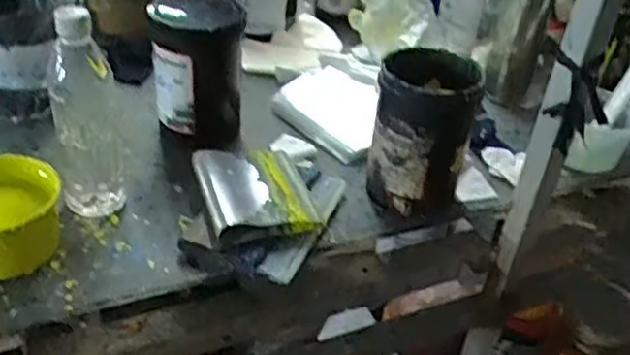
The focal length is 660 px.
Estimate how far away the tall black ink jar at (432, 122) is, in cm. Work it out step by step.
Endpoints: (432, 48), (411, 216)
Real size ≈ 18.0 cm
Apparent size = sqrt((432 - 411)^2 + (216 - 48)^2) = 169 px
Distance from the camera = focal length * real size / apparent size = 660 * 18.0 / 169 = 70.3 cm
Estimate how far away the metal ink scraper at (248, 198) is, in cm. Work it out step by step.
Endpoints: (192, 153), (321, 224)
Real size ≈ 15.1 cm
Apparent size = sqrt((321 - 192)^2 + (224 - 153)^2) = 147 px
Distance from the camera = focal length * real size / apparent size = 660 * 15.1 / 147 = 67.8 cm
